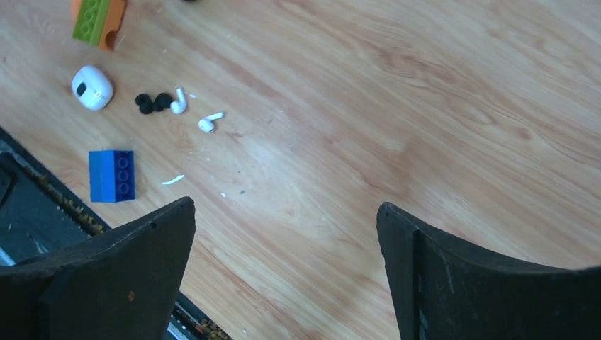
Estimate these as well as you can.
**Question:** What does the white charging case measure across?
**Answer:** Around 5.4 cm

